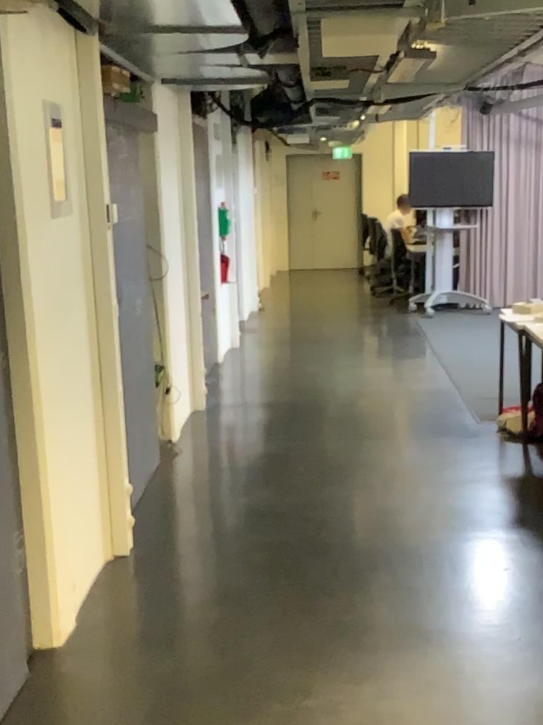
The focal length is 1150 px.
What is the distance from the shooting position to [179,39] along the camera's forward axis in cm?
512

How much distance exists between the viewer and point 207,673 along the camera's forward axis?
12.4 feet

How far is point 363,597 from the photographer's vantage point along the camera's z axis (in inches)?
174

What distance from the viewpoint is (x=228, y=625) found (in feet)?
13.7

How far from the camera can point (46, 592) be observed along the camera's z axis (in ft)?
13.5

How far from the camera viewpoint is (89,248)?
4.78 m
